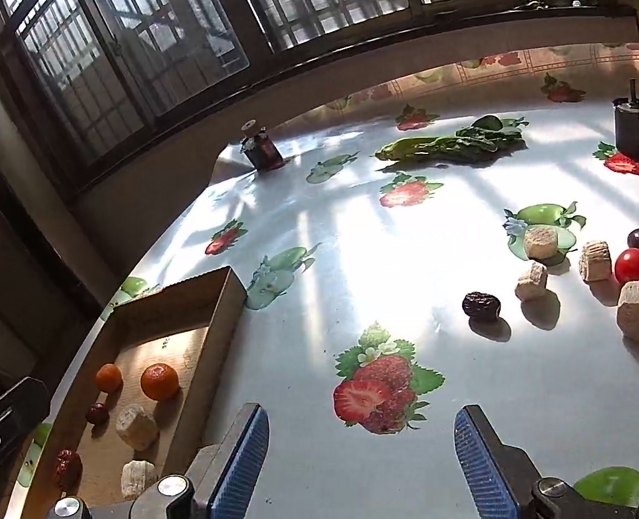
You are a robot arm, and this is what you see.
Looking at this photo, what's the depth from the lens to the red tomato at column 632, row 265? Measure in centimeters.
19.0 cm.

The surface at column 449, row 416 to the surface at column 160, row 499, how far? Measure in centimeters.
Estimated: 17.6 cm.

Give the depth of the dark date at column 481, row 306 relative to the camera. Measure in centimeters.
It's 23.2 cm away.

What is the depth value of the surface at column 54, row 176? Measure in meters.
The camera is 1.682 m from the surface at column 54, row 176.

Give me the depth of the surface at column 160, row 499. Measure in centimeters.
Around 6.6 cm.

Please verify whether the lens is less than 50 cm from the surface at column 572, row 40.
No

